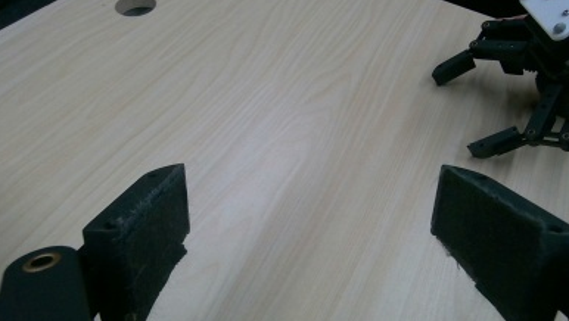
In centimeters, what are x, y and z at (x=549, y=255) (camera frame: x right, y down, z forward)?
(5.1, 1.8, 6.2)

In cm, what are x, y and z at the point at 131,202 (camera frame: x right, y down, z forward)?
(-3.4, 0.9, 7.1)

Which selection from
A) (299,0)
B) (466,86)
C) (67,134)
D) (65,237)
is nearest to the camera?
(65,237)

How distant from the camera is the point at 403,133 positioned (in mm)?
315

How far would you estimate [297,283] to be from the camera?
0.231m

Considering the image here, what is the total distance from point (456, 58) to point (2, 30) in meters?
0.495

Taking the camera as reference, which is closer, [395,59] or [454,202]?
[454,202]

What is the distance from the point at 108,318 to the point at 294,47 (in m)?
0.350

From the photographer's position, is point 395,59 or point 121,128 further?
point 395,59

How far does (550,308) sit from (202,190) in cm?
23.4

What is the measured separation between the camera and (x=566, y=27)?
23.4 centimetres

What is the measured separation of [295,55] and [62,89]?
0.243m

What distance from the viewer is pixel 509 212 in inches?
2.72

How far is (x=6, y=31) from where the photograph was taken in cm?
35.3

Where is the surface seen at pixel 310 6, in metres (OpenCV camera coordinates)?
(0.033, -0.201, 0.417)

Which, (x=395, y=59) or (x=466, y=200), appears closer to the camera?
(x=466, y=200)

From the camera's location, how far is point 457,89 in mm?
354

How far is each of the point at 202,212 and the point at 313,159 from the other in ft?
0.349

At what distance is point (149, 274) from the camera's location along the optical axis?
0.236 feet

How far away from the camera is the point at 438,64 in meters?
0.376

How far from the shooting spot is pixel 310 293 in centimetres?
22.8

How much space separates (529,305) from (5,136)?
372mm

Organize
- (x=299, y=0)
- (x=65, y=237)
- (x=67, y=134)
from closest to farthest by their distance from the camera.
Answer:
(x=65, y=237), (x=67, y=134), (x=299, y=0)
